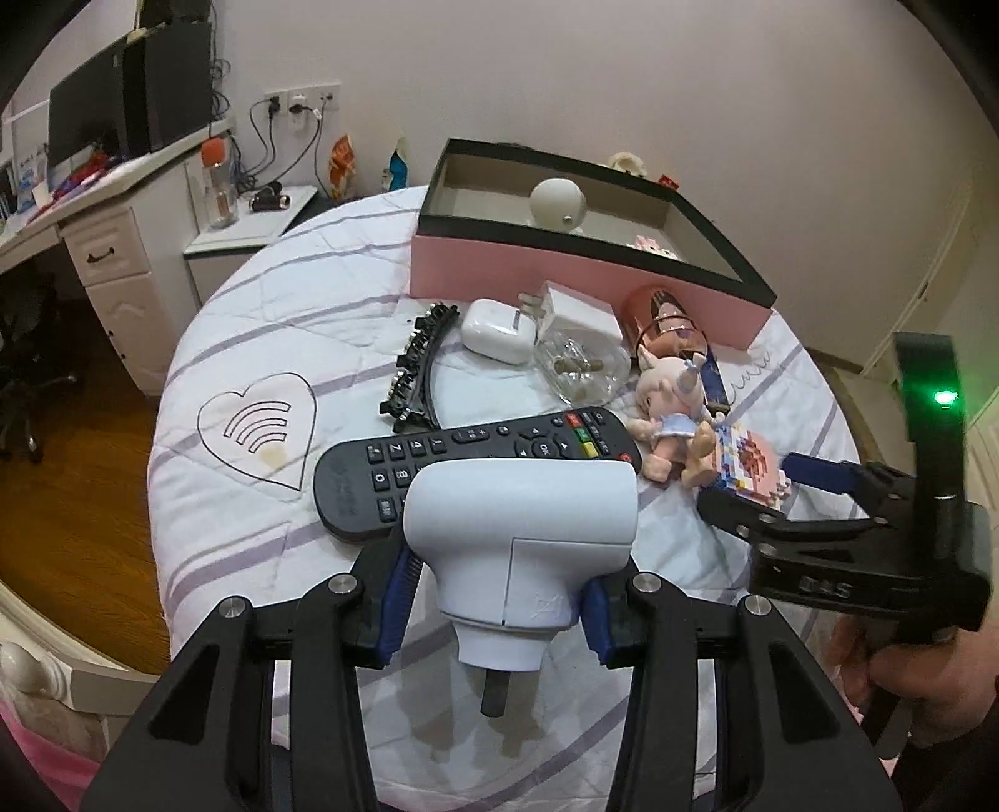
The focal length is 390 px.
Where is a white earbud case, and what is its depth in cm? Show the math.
Pixel: (496, 330)
Edges: (462, 321), (535, 342)
Size in the image = √((535 − 462)² + (342 − 321)²) = 76 px
Actual size ≈ 4.2 cm
Depth = focal length × actual size / size in the image = 390 × 4.2 / 76 = 21.6 cm
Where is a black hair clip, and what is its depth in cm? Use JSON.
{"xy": [414, 369], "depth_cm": 19.1}
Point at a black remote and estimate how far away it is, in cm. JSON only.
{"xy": [354, 485], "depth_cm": 13.9}
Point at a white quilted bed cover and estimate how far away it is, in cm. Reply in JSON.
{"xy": [249, 325], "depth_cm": 19.7}
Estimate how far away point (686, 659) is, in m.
0.051
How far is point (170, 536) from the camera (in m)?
0.119
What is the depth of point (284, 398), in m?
0.171
